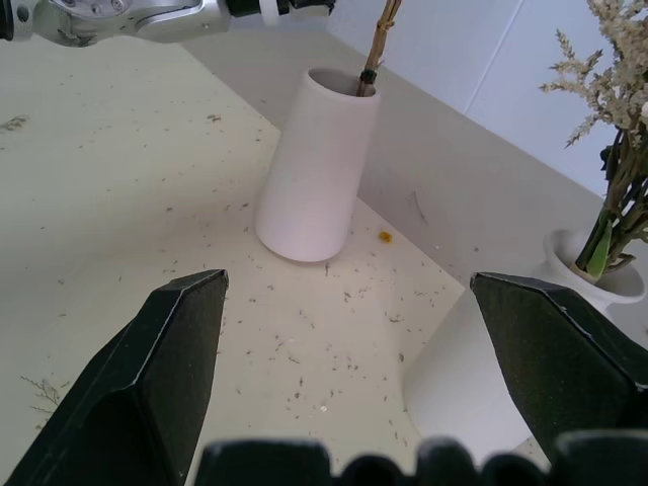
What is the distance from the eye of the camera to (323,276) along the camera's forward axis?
0.33m

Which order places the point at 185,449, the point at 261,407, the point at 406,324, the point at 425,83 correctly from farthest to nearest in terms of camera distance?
the point at 425,83 > the point at 406,324 > the point at 261,407 > the point at 185,449

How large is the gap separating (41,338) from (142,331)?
215 millimetres

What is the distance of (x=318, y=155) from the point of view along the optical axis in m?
0.28

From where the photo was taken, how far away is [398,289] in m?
0.34

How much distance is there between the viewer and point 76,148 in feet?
1.21

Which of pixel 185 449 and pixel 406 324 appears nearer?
pixel 185 449

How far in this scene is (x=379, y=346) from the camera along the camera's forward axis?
29.1 cm

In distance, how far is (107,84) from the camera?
47.8 centimetres

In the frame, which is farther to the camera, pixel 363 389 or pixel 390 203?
pixel 390 203

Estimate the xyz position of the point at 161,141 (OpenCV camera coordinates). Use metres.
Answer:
(-0.164, -0.104, 0.415)

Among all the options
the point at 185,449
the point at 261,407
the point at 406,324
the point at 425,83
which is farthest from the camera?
the point at 425,83

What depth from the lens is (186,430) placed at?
73mm

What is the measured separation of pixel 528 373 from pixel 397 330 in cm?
23.0

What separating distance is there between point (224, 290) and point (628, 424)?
0.277ft

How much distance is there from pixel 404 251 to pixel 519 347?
12.00 inches

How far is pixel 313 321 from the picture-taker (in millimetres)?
292

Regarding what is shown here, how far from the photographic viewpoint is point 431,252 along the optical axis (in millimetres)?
397

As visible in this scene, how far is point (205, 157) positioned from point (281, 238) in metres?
0.16

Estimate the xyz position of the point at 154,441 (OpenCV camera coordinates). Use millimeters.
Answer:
(-26, 32, 62)

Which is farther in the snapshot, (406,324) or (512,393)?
(406,324)

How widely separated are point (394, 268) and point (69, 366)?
254 millimetres

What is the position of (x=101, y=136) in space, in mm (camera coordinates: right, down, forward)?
(-216, -104, 395)
